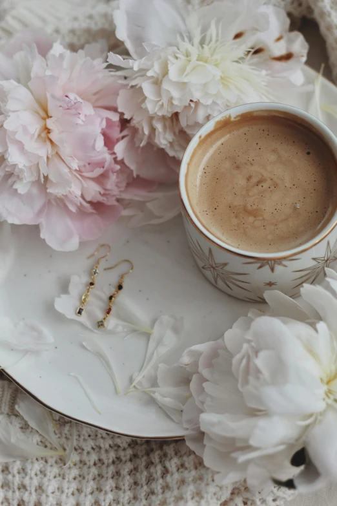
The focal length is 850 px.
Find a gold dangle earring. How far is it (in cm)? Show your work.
Pixel: (93, 278)
Edges: (79, 315), (104, 244)
Size in pixels = √((104 − 79)² + (315 − 244)²) = 75 px
Actual size ≈ 3.9 cm
Depth = focal length × actual size / size in pixels = 850 × 3.9 / 75 = 44.2 cm
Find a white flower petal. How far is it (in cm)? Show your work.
Pixel: (161, 343)
Edges: (131, 388), (177, 317)
Size in pixels = √((177 − 131)² + (388 − 317)²) = 85 px
Actual size ≈ 4.3 cm
Depth = focal length × actual size / size in pixels = 850 × 4.3 / 85 = 43.0 cm
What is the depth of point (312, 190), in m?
0.410
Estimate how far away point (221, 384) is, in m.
0.376
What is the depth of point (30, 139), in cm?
41.6
